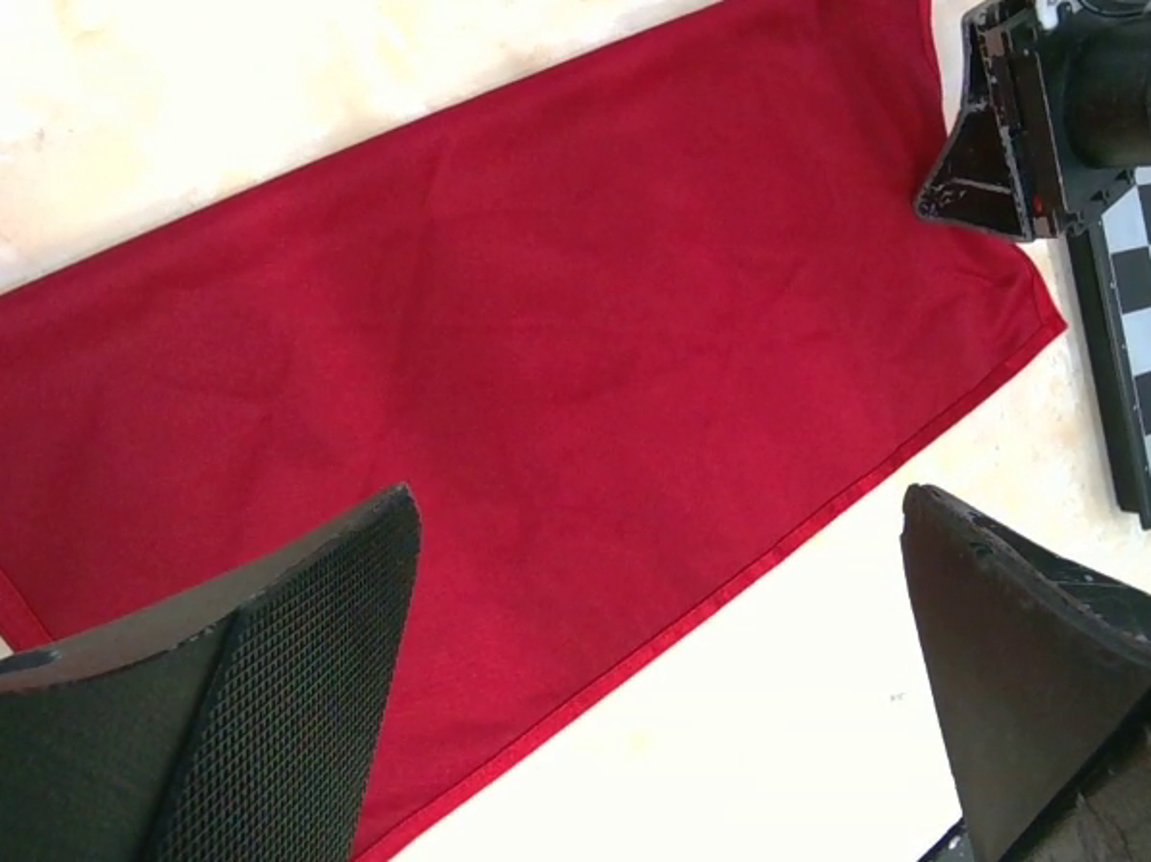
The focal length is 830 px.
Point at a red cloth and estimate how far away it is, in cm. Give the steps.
Location: (597, 308)
Opposite edges: (357, 147), (596, 700)
Size in the image = √((596 - 357)² + (700 - 147)²) = 602 px
Real size ≈ 23.6 cm
Distance = focal length × real size / size in the image = 830 × 23.6 / 602 = 32.5 cm
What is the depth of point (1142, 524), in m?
0.471
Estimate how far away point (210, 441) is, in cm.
28.4
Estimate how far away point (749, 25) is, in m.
0.391
